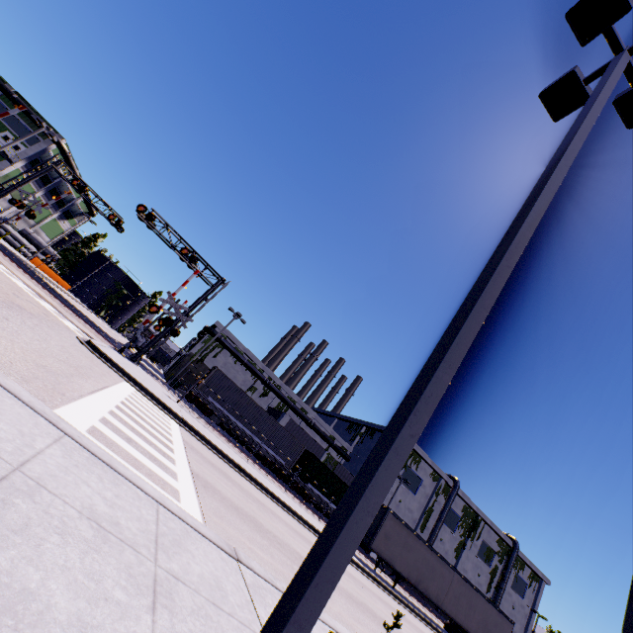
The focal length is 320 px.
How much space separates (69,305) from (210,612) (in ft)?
91.4

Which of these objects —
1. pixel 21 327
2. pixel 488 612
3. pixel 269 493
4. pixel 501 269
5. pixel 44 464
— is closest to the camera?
pixel 44 464

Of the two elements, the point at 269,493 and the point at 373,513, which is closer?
the point at 373,513

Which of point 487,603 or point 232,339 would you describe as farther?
point 232,339

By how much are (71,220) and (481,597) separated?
81555 millimetres

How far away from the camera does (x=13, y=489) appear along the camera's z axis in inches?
79.8

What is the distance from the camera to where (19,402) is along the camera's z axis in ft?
10.5

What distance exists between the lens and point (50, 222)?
57.2 meters

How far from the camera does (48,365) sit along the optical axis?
21.1 feet

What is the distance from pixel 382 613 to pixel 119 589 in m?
12.6

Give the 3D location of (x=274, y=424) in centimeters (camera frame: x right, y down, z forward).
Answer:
(-419, 1079, 3155)

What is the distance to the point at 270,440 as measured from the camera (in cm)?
3112

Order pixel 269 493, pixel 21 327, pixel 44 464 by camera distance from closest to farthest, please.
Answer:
1. pixel 44 464
2. pixel 21 327
3. pixel 269 493

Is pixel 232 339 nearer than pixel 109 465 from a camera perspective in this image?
No

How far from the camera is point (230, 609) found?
9.07 ft

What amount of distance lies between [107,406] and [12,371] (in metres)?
2.71

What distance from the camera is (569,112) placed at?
6.43m

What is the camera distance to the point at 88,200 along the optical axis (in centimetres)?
2997

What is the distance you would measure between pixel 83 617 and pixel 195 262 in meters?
24.5

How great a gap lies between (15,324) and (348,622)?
9.77m

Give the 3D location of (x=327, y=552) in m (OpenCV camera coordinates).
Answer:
(0.07, 1.48, 1.98)

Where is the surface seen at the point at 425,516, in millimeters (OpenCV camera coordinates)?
(16079, 29465, 46562)

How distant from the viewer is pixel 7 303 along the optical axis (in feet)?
28.8
